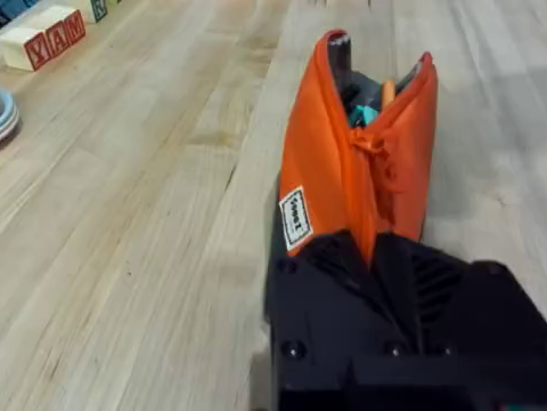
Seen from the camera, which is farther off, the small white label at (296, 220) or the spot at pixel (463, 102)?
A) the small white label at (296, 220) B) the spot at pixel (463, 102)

B

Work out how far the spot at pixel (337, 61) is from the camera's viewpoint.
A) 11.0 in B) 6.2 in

A

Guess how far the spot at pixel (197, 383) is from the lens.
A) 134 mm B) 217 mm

B

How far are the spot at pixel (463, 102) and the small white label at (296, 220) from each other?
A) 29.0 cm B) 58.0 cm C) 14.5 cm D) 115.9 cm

A

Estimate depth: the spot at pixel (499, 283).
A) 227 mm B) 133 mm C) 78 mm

B

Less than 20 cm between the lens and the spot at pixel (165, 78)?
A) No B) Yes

A

